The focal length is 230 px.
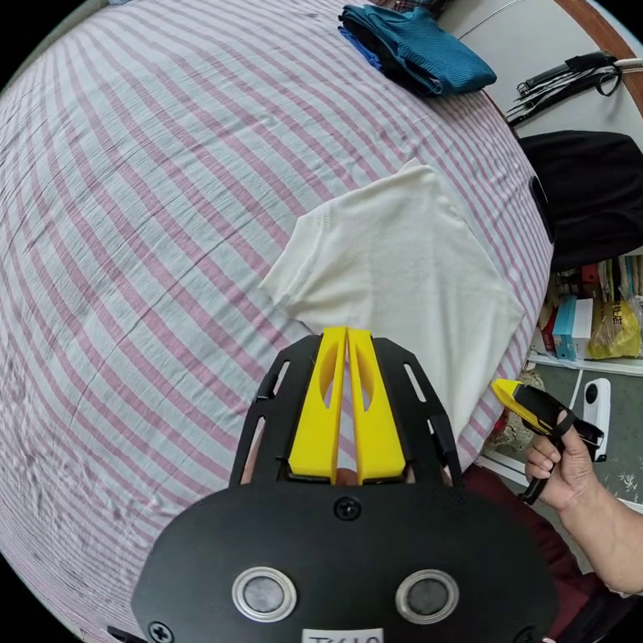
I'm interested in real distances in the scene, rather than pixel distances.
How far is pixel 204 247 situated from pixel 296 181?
0.097m

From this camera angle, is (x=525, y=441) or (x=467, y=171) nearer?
(x=467, y=171)

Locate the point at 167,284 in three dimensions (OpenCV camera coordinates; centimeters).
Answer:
(-11.7, -2.8, 15.4)

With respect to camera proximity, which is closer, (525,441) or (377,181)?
(377,181)

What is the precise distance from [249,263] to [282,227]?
41 mm

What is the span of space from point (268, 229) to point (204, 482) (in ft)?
0.728

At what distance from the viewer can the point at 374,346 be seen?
0.345 ft

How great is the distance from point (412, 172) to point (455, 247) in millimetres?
91

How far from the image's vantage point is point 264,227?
17.7 centimetres

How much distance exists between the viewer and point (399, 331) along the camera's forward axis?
0.199 m

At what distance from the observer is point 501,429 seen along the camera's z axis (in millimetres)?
679

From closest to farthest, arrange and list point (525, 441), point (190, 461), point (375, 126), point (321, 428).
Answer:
point (321, 428), point (190, 461), point (375, 126), point (525, 441)

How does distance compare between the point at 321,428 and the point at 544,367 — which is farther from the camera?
the point at 544,367

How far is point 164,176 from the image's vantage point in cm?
14.9

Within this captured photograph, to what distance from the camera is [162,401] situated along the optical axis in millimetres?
150

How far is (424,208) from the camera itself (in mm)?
202

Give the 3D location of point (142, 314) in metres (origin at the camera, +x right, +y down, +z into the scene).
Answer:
(-0.137, -0.007, 0.148)

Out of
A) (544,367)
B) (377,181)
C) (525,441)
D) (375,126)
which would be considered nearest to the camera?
(377,181)

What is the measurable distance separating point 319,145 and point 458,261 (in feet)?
0.609

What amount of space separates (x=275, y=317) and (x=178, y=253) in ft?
0.303

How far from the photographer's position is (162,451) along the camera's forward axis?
149 mm

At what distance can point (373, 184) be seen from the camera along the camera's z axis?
0.182m

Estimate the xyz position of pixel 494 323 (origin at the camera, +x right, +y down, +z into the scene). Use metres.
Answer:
(0.214, 0.001, 0.237)
